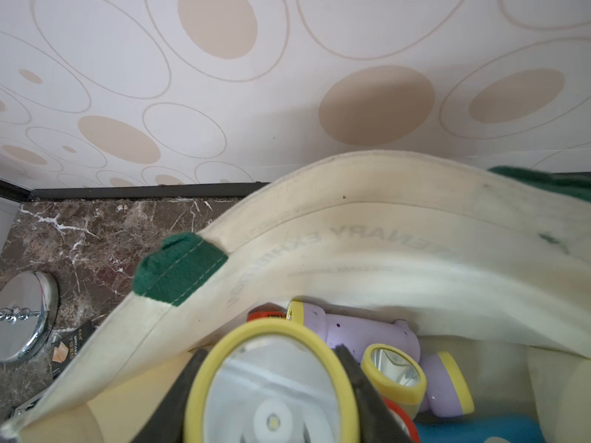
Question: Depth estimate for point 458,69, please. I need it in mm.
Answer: 206mm

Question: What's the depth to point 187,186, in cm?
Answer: 42.4cm

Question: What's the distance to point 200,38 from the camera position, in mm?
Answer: 189mm

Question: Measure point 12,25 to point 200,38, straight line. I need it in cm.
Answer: 16.0cm

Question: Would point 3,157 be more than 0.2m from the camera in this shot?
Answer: yes

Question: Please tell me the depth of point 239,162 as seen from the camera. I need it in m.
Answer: 0.355m

